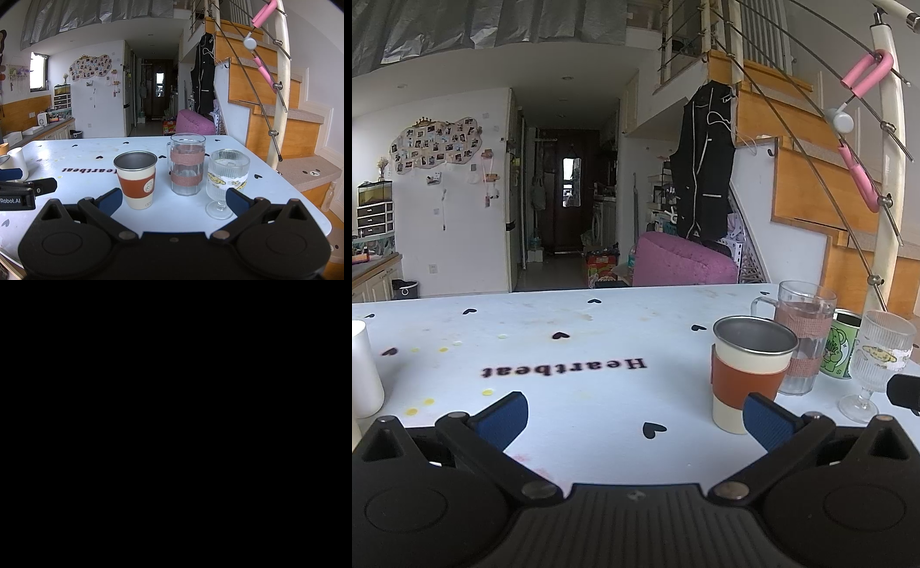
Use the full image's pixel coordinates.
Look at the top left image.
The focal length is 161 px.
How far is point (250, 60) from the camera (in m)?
0.680
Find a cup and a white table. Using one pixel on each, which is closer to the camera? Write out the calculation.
Cup: at (136, 179), depth ≈ 26.2 cm
White table: at (86, 155), depth ≈ 53.2 cm
Comparison: 26.2 < 53.2
Closer: cup
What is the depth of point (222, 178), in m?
0.235
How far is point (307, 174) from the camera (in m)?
0.487
